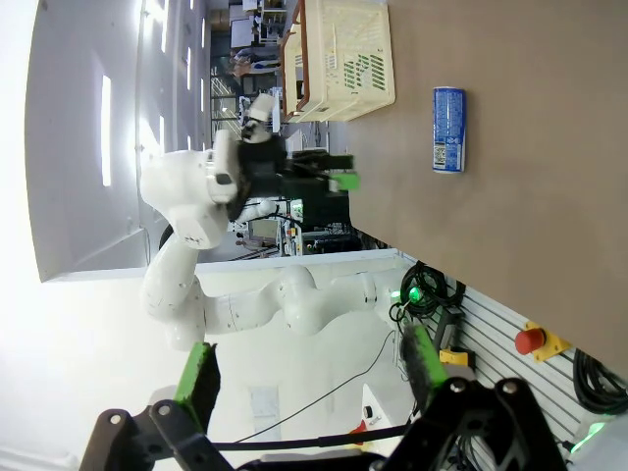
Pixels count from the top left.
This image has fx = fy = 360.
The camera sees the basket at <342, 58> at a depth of 689 mm.
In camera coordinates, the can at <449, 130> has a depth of 486 mm.
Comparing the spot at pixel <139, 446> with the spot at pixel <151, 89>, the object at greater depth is the spot at pixel <151, 89>.
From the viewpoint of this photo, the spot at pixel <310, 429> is 2253 mm away.
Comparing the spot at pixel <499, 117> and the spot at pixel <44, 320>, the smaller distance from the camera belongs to the spot at pixel <499, 117>.
